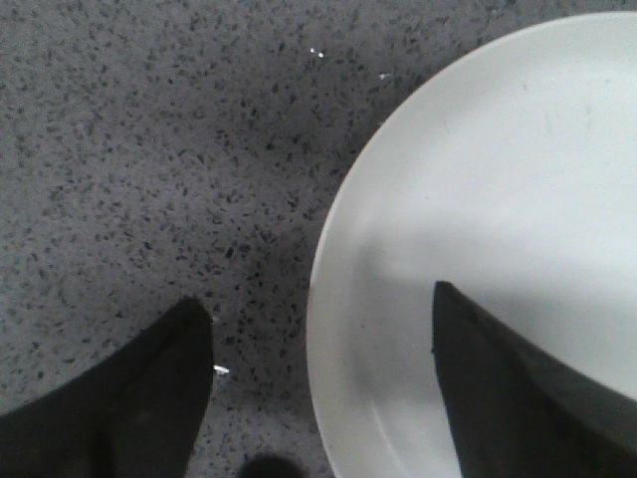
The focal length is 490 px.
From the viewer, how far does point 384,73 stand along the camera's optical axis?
163 mm

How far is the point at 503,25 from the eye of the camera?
16.3 cm

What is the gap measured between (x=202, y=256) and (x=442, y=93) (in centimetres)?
9.1

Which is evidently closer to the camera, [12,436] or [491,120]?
[12,436]

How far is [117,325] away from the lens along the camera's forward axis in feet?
0.525

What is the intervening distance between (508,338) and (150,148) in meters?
0.125

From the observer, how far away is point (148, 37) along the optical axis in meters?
0.168

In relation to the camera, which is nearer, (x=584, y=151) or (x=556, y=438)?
(x=556, y=438)

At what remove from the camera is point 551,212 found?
15.6 centimetres

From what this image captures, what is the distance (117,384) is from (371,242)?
8.9 centimetres

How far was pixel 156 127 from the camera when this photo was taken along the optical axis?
16.5cm

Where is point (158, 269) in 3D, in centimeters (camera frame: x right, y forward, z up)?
(-5.3, 16.1, -1.7)

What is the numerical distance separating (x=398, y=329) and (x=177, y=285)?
73 mm

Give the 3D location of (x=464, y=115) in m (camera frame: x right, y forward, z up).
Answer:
(0.045, 0.151, 0.031)

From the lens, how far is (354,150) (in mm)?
161

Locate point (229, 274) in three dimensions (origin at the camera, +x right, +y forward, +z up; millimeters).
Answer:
(-29, 160, -19)

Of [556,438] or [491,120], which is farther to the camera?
[491,120]

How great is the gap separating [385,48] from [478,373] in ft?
0.362

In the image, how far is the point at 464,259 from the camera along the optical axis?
155mm

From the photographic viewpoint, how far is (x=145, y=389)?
0.082 metres

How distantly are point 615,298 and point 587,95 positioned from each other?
0.213 ft
